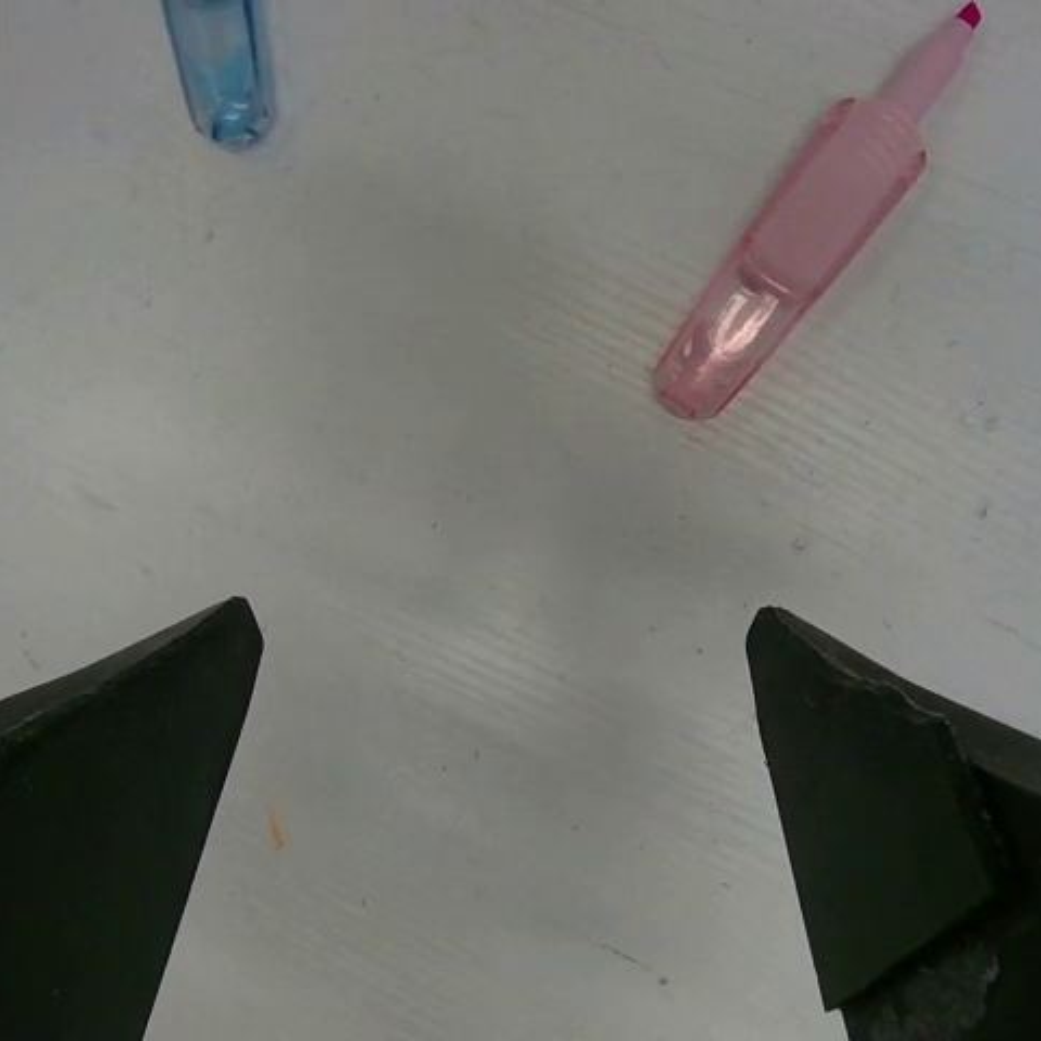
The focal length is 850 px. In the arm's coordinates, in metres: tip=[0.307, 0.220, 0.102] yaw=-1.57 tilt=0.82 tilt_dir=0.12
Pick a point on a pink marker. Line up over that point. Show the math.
Pink marker: pixel (866, 152)
Going straight down, the gripper lands at: (551, 571)
Gap right in the image ~ 0.077 m
Gap up in the image ~ 0.105 m
Image right, in the arm's axes = (cos(yaw), sin(yaw)) = (cos(-1.57), sin(-1.57)) = (0.001, -1.000)
Image up, in the arm's axes = (-sin(yaw), cos(yaw)) = (1.000, 0.001)
Move = gap right * image right + gap up * image up = 0.077 * (0.001, -1.000) + 0.105 * (1.000, 0.001) = (0.105, -0.077) m
Target = tip + move = (0.307, 0.220) + (0.105, -0.077) = (0.412, 0.143) m
Length of the move = sqrt(0.105**2 + (-0.077)**2) = 0.130 m
Lined up to begin with (within 0.02 m)? 0.130 >= 0.02, so no
